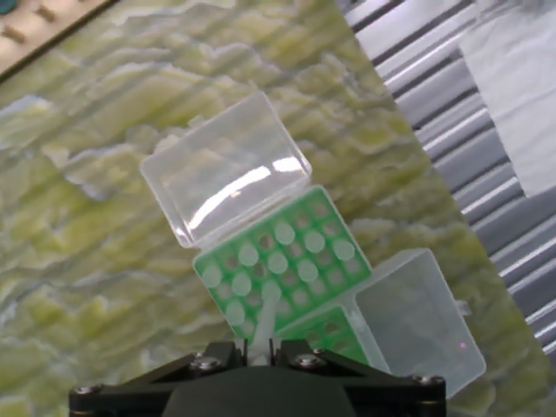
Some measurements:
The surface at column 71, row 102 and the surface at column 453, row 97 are 0.397 m apart.
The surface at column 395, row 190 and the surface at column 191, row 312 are 0.256 m apart.
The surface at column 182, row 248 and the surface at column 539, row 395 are 0.424 m apart.
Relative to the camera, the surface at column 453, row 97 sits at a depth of 0.547 m.
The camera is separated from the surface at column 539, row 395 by 0.587 m.
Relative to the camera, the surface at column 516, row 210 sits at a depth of 0.563 m.
